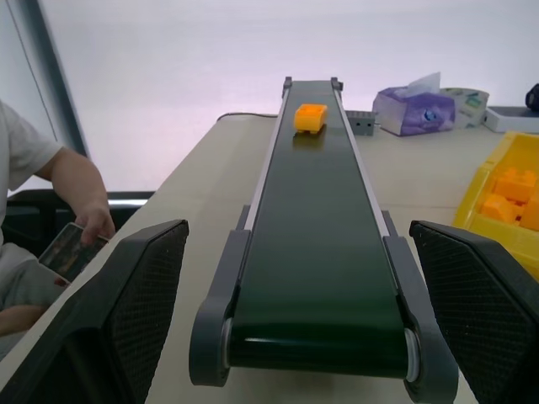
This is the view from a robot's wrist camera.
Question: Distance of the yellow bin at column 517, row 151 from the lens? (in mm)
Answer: about 367 millimeters

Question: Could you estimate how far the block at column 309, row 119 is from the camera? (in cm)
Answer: about 39.2 centimeters

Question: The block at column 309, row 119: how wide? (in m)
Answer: about 0.036 meters

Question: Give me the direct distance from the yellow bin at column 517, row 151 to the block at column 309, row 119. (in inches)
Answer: about 9.2 inches

